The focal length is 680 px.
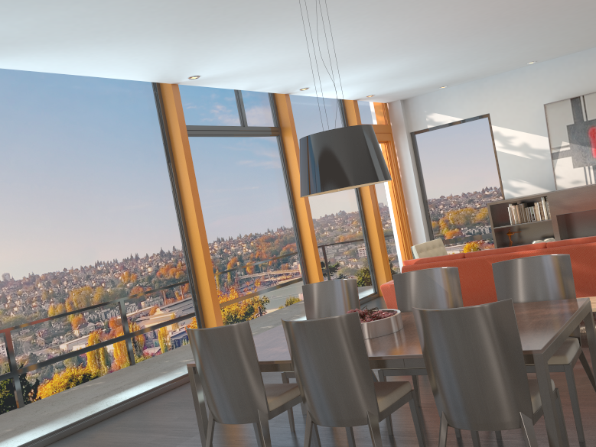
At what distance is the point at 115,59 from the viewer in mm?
5932

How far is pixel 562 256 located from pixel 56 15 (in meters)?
3.68

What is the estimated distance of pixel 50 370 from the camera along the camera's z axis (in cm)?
573

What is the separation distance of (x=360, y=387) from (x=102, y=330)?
3.55 m

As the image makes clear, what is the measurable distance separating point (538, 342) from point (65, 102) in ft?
15.9

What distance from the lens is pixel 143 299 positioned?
6733 millimetres

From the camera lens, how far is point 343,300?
5093 millimetres

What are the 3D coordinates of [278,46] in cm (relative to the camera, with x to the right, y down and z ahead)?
(-19, -172, 657)

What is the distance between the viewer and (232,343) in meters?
3.76

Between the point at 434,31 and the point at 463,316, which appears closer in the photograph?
the point at 463,316

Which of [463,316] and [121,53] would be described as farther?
[121,53]

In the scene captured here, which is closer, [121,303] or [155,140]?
[121,303]

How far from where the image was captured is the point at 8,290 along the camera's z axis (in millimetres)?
5511

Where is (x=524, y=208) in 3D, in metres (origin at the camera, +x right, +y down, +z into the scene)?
(3.44, -0.23, 10.42)

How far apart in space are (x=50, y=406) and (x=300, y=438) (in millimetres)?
2374

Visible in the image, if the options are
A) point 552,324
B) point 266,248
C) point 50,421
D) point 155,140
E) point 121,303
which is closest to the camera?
point 552,324

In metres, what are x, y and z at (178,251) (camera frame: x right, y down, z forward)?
(-1.28, 0.30, 7.25)

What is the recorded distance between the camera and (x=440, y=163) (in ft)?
38.4

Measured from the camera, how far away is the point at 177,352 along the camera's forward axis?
701 cm

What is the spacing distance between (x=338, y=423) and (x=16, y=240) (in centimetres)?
348

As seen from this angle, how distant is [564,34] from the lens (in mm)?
8740

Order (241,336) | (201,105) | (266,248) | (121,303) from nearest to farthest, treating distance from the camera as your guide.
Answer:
(241,336), (121,303), (201,105), (266,248)

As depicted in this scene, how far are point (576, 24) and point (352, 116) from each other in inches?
142
